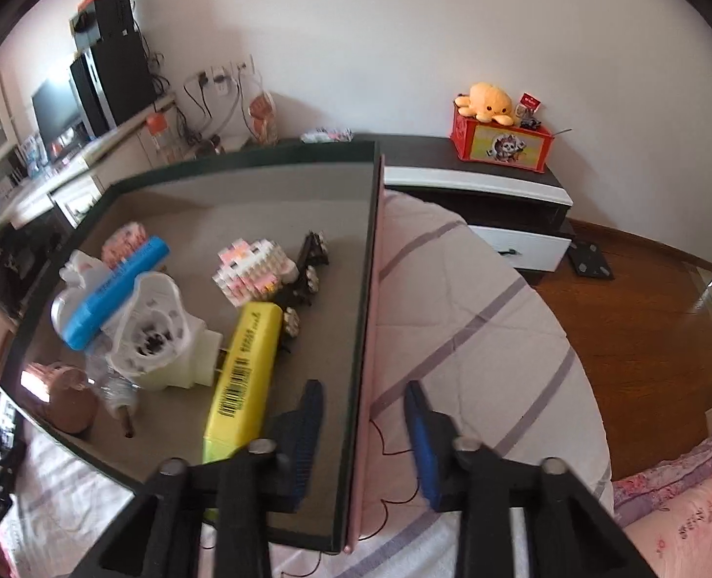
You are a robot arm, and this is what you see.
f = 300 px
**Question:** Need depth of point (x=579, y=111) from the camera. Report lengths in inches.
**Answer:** Approx. 32.3 in

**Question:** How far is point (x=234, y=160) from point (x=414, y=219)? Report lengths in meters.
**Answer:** Approx. 0.155 m

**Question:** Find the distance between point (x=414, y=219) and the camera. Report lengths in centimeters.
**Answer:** Approx. 22.8 cm

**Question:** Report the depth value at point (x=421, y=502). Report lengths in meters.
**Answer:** Approx. 0.110 m

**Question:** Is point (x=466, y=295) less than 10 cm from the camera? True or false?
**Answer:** False

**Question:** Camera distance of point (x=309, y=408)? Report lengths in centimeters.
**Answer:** Approx. 9.3 cm

